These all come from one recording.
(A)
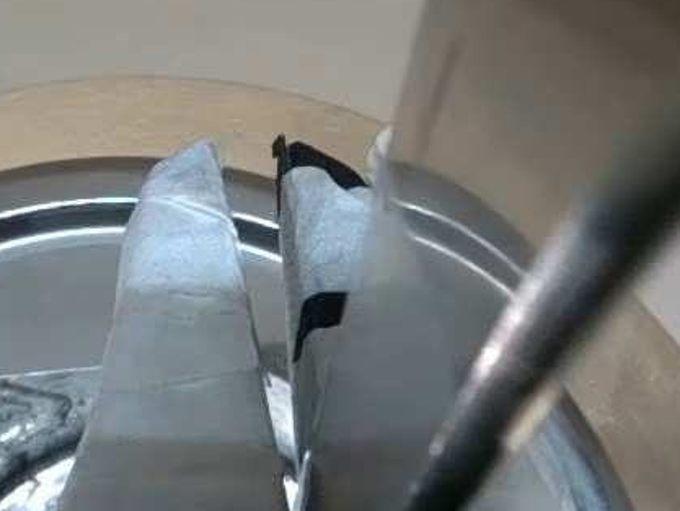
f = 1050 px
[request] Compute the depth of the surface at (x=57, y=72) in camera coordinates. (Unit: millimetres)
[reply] In camera coordinates, the surface at (x=57, y=72) has a depth of 289 mm.
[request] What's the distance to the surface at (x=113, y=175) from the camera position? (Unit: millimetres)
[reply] The picture puts the surface at (x=113, y=175) at a depth of 268 mm.
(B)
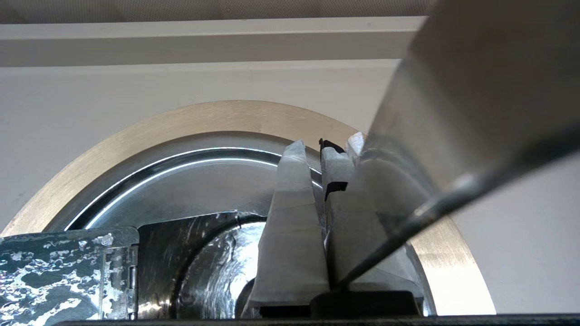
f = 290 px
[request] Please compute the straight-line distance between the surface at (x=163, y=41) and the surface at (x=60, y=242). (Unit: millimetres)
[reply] The distance from the surface at (x=163, y=41) to the surface at (x=60, y=242) is 152 mm.
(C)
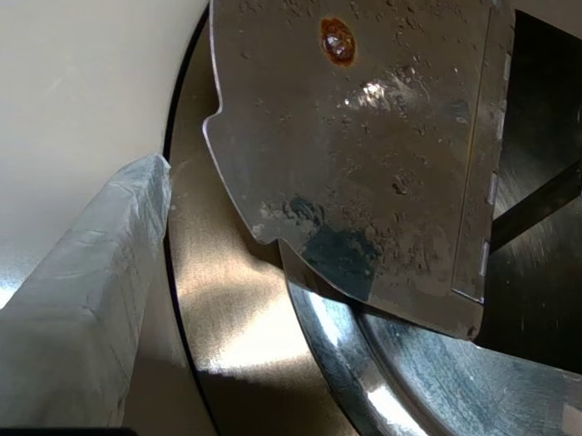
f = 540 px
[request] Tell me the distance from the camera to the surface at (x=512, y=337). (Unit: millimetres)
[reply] By my estimate, the surface at (x=512, y=337) is 177 mm from the camera.
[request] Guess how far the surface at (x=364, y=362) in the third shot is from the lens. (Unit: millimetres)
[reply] The depth of the surface at (x=364, y=362) in the third shot is 159 mm.
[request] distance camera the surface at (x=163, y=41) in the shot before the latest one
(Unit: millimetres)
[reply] The camera sees the surface at (x=163, y=41) in the shot before the latest one at a depth of 218 mm.
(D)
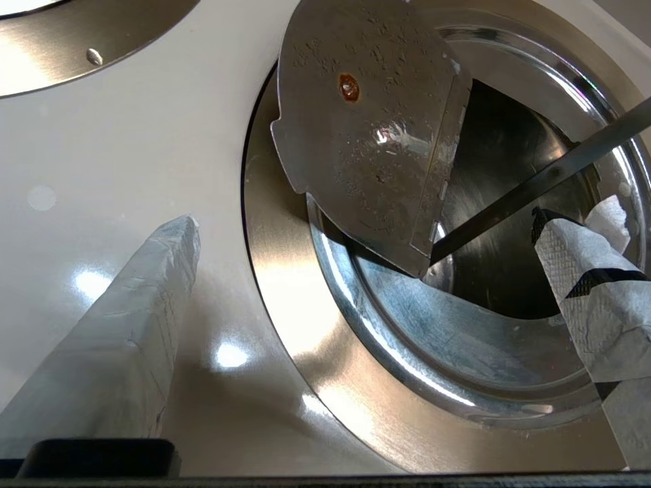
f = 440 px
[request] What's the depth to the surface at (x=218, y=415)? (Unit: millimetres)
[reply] From the viewpoint of this photo, the surface at (x=218, y=415) is 191 mm away.
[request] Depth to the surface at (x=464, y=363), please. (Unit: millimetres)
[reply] From the viewpoint of this photo, the surface at (x=464, y=363) is 226 mm away.
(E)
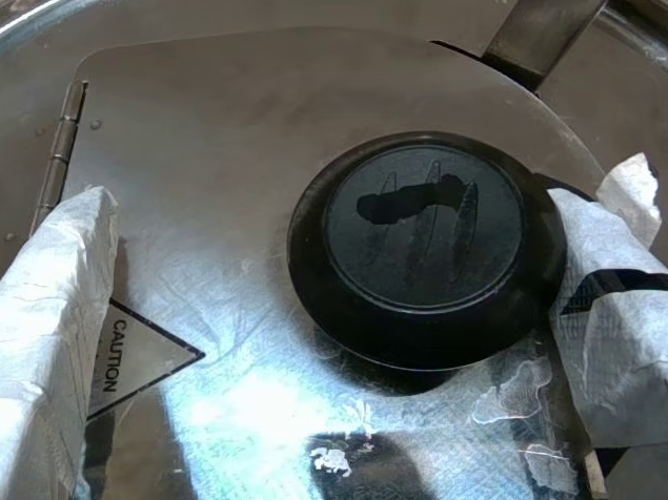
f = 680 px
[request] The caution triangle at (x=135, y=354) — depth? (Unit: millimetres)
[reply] The distance between the lens and the caution triangle at (x=135, y=354) is 117 mm.
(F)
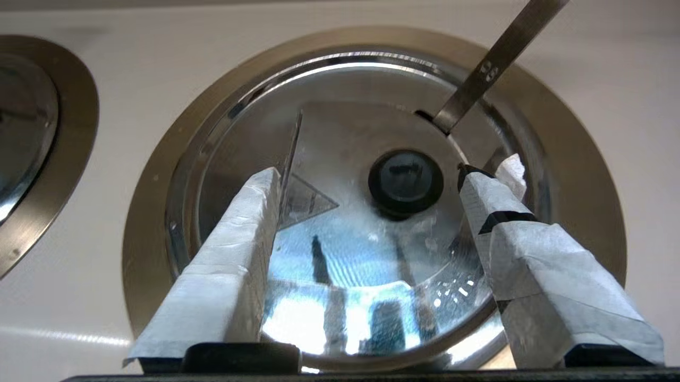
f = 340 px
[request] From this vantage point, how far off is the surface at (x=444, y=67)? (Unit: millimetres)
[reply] The range from the camera to the surface at (x=444, y=67) is 247 mm.
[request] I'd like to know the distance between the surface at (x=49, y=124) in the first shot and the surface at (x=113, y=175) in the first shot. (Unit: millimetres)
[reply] The distance separating the surface at (x=49, y=124) in the first shot and the surface at (x=113, y=175) in the first shot is roughly 23 mm.
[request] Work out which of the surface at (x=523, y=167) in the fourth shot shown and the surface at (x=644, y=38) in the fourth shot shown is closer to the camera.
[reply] Between the surface at (x=523, y=167) in the fourth shot shown and the surface at (x=644, y=38) in the fourth shot shown, the lens is nearest to the surface at (x=523, y=167) in the fourth shot shown.
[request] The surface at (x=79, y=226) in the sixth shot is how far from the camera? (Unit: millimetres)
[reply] The camera depth at the surface at (x=79, y=226) in the sixth shot is 236 mm.
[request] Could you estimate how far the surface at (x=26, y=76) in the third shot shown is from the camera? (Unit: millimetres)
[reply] The surface at (x=26, y=76) in the third shot shown is at a depth of 155 mm.
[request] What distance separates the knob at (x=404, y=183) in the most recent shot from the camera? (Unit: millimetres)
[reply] The distance from the camera to the knob at (x=404, y=183) in the most recent shot is 196 mm.
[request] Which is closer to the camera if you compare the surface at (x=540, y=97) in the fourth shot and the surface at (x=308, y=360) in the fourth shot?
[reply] Of the surface at (x=540, y=97) in the fourth shot and the surface at (x=308, y=360) in the fourth shot, the lower depth value goes to the surface at (x=308, y=360) in the fourth shot.
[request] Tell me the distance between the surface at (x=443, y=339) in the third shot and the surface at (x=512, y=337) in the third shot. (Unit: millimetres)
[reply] Measured in 3D, the distance from the surface at (x=443, y=339) in the third shot to the surface at (x=512, y=337) in the third shot is 28 mm.
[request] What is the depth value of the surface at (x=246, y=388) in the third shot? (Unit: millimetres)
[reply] Along the camera's viewing axis, the surface at (x=246, y=388) in the third shot is 149 mm out.
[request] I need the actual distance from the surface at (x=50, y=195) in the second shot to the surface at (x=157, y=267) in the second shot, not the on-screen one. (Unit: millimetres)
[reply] Taking depth into account, the surface at (x=50, y=195) in the second shot and the surface at (x=157, y=267) in the second shot are 82 mm apart.
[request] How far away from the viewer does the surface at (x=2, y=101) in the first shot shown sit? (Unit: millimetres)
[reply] The distance between the lens and the surface at (x=2, y=101) in the first shot shown is 274 mm.
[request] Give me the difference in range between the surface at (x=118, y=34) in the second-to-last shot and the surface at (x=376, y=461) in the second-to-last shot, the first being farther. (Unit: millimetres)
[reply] The front-to-back separation from the surface at (x=376, y=461) in the second-to-last shot back to the surface at (x=118, y=34) in the second-to-last shot is 63 mm.
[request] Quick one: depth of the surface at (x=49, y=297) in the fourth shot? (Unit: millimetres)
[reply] The z-distance from the camera to the surface at (x=49, y=297) in the fourth shot is 182 mm.
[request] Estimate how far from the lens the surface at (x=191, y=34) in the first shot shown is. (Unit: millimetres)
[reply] The surface at (x=191, y=34) in the first shot shown has a depth from the camera of 298 mm.
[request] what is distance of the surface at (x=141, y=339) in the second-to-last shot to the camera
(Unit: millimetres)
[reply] Relative to the camera, the surface at (x=141, y=339) in the second-to-last shot sits at a depth of 118 mm.
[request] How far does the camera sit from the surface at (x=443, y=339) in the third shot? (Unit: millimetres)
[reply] The z-distance from the camera to the surface at (x=443, y=339) in the third shot is 168 mm.
